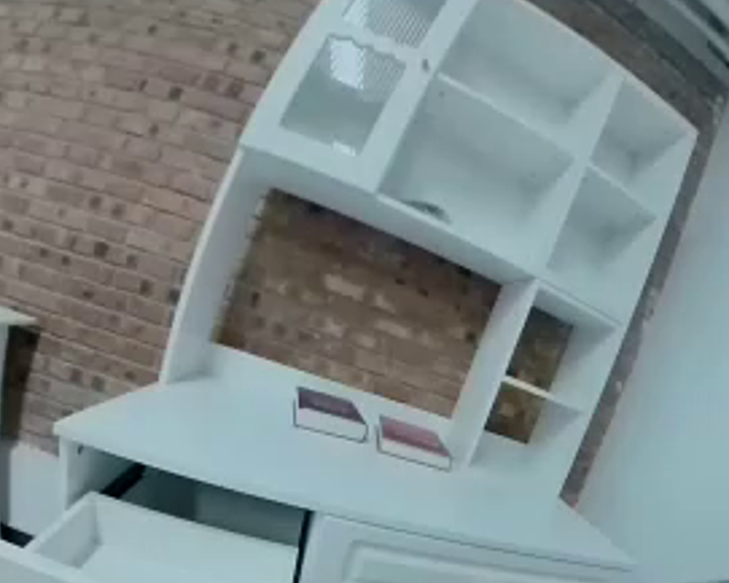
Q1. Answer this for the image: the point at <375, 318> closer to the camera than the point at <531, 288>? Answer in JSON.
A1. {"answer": false}

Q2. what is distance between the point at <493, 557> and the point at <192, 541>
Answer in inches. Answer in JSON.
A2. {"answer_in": 19.1}

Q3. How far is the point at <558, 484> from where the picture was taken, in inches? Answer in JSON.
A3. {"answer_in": 34.9}

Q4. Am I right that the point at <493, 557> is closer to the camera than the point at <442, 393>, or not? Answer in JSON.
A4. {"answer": true}

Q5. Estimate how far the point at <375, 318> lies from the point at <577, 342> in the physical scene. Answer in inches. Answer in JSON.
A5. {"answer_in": 23.5}

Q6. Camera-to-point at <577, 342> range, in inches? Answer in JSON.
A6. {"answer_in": 42.9}

